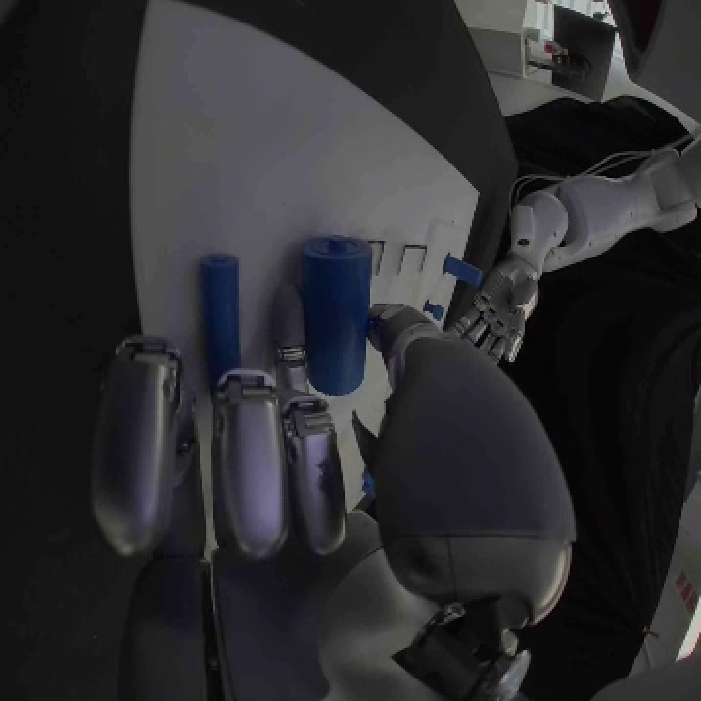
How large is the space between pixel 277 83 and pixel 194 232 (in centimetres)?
5.9

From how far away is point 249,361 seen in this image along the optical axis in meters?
0.128

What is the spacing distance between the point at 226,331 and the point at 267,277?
3.5 cm

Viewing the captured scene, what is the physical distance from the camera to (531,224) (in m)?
0.345

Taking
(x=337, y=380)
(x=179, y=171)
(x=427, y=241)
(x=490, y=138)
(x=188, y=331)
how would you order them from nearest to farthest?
(x=179, y=171), (x=188, y=331), (x=337, y=380), (x=427, y=241), (x=490, y=138)

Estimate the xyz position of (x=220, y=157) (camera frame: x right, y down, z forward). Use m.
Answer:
(-0.048, -0.058, 0.081)

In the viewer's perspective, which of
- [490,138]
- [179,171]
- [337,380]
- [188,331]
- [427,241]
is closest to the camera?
[179,171]

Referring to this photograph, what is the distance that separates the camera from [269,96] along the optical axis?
0.085 m

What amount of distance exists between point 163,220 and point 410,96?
16.7 centimetres

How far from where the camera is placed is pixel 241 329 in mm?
118

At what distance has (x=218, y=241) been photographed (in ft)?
0.307

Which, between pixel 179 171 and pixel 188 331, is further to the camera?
pixel 188 331

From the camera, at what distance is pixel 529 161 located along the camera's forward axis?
3.120 ft

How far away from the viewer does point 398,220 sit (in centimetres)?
19.0

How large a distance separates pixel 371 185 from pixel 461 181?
0.562 ft

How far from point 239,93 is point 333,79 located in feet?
0.169

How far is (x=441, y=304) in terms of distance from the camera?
1.134 ft

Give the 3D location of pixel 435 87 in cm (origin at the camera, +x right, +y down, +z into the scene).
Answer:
(6.9, -17.0, 16.7)

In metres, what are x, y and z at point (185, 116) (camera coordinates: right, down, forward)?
(-0.055, -0.064, 0.065)

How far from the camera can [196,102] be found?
6.6 centimetres

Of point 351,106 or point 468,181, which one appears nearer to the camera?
point 351,106

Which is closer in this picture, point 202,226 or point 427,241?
point 202,226

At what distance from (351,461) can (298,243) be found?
215mm
